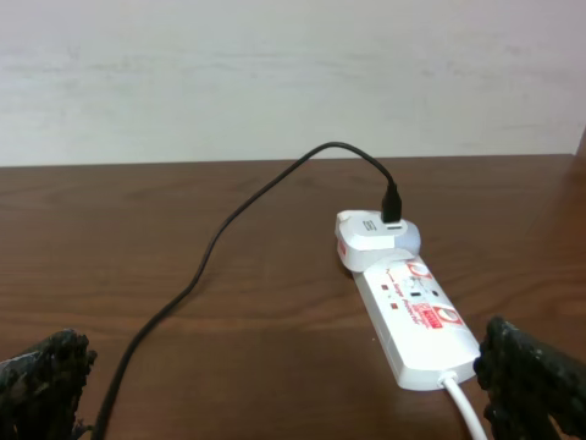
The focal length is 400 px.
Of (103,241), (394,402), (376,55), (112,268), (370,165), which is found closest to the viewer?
(394,402)

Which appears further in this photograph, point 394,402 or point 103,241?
point 103,241

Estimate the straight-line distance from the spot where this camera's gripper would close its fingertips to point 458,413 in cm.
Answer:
22.4

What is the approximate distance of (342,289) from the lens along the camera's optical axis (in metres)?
0.366

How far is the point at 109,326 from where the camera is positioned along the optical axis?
317 mm

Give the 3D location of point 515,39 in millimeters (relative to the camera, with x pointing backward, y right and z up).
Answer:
(-579, 319, 258)

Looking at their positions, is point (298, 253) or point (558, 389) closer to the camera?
point (558, 389)

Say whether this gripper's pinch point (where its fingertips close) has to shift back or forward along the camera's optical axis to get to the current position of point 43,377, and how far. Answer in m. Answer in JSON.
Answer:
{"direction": "back", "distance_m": 0.020}

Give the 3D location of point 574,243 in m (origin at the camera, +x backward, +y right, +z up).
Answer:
(-0.449, 0.309, -0.026)

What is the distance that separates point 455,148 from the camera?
65.7 centimetres

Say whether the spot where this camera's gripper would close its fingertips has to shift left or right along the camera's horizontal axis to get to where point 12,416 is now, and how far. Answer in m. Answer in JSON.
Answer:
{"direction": "left", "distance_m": 0.043}

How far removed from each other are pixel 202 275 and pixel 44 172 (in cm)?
35.9

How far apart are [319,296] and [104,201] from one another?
1.031 ft

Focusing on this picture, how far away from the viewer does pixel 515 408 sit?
83 mm

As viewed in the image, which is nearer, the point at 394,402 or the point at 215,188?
the point at 394,402

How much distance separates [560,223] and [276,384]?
0.405m

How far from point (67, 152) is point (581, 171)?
0.773 meters

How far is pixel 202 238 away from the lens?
0.431 meters

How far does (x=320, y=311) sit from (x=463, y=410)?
0.419ft

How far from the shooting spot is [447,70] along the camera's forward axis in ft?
1.933

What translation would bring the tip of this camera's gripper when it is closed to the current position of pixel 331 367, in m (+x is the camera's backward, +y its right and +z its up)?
(-0.198, 0.033, -0.074)

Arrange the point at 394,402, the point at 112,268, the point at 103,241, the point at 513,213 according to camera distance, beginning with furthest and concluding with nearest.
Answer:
the point at 513,213 > the point at 103,241 > the point at 112,268 > the point at 394,402

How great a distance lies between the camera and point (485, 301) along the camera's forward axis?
36.1 centimetres

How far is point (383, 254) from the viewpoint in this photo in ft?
1.131

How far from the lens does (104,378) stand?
277mm

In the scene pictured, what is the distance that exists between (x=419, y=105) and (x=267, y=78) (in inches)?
9.24

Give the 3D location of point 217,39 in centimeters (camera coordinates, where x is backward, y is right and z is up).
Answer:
(-52.5, -10.1, 24.2)
